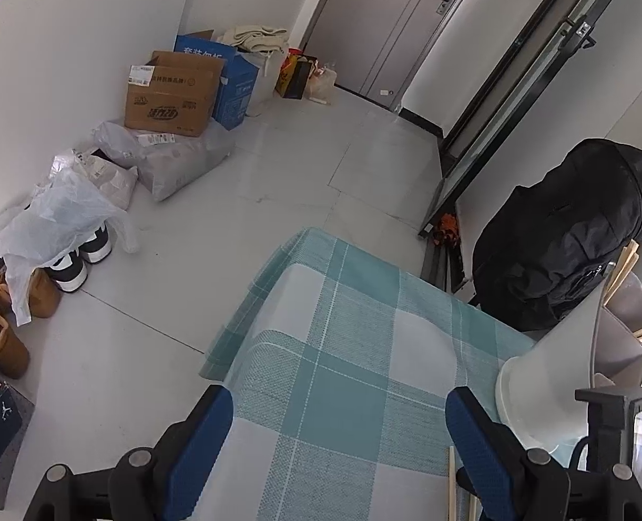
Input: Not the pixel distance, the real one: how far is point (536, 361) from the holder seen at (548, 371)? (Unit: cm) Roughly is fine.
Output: ~2 cm.
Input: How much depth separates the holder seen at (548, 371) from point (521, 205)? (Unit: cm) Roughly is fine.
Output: ~37 cm.
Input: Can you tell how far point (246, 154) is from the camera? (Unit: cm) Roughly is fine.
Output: ~115 cm.
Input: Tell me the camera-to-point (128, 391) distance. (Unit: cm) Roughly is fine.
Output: ~51 cm.
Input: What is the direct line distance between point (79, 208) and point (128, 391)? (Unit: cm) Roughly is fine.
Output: ~41 cm.
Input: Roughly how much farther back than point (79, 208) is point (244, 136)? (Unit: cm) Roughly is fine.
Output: ~67 cm.
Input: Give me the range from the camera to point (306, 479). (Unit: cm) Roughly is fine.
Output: ~17 cm.
